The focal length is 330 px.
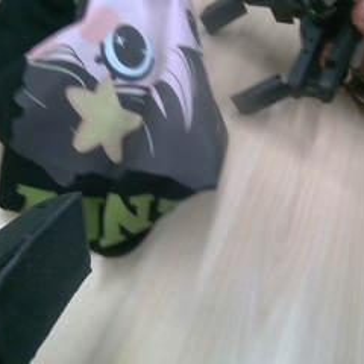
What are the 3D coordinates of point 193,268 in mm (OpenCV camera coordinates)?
(7, 50, 189)

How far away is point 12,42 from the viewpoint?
18.8 cm

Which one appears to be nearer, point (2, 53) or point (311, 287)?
point (2, 53)

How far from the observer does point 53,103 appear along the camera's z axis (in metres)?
0.152

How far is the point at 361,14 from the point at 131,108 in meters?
0.172

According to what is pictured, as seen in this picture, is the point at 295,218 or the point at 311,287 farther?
the point at 295,218

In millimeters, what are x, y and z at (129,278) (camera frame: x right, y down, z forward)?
(-27, 51, 177)

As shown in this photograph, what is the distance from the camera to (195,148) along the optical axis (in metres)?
0.143

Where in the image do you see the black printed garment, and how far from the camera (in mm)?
[108, 145], 165 mm

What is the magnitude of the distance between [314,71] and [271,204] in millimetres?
102

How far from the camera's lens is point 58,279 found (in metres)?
0.080

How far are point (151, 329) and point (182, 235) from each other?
0.179 ft

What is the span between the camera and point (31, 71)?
5.97 inches

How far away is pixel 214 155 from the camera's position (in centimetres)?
14.6

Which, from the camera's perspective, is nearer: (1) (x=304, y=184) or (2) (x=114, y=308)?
(2) (x=114, y=308)

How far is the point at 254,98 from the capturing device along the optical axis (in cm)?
24.1

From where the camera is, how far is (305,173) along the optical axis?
0.252 meters

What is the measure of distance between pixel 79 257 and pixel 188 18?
0.121m
